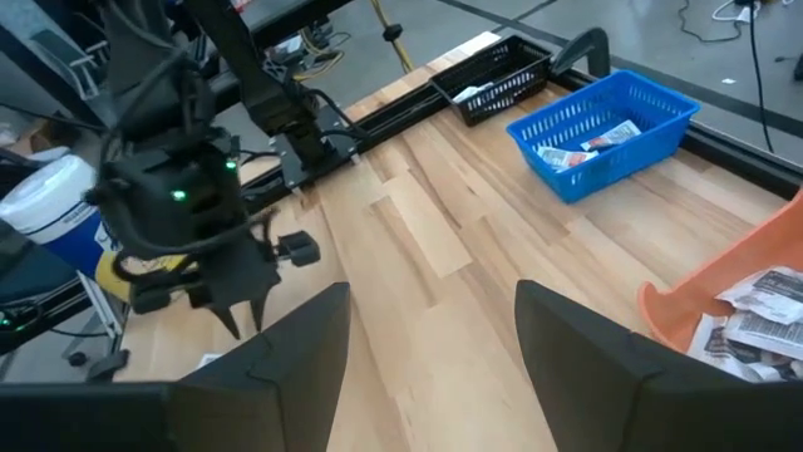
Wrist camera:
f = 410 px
Question: From the wrist camera, does the orange bin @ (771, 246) show up left or right of the gripper?
Answer: Right.

Question: If I wanted my jaws lined up with the white packet @ (768, 294), how far would I slide sideways?
Answer: Right: 255 millimeters.

Question: Need depth of the white packet @ (768, 294) from the camera.
Answer: 288 millimeters.

